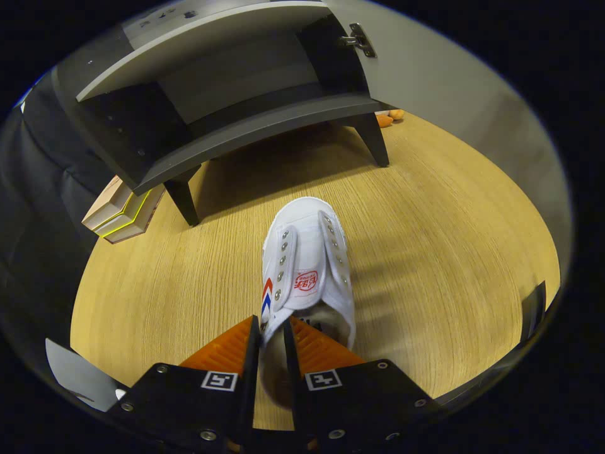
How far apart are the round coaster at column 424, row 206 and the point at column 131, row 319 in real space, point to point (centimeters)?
Round coaster not visible.
At which pixel can you see the dark shoe cabinet, and how far away, in centimeters?
column 235, row 106, 35.4 cm
